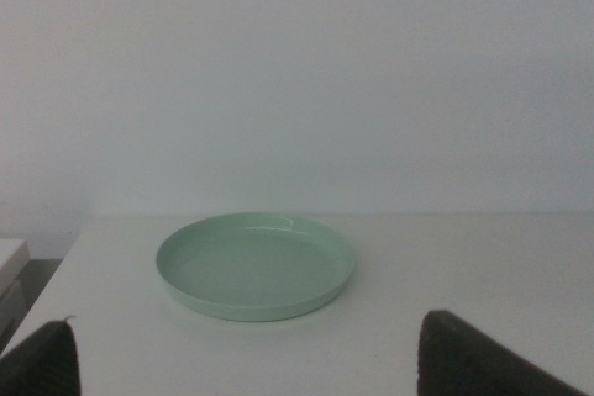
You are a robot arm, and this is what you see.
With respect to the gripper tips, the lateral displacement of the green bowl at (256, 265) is 21 mm to the right.
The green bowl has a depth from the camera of 539 mm.
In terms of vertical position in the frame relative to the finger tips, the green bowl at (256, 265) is further up.
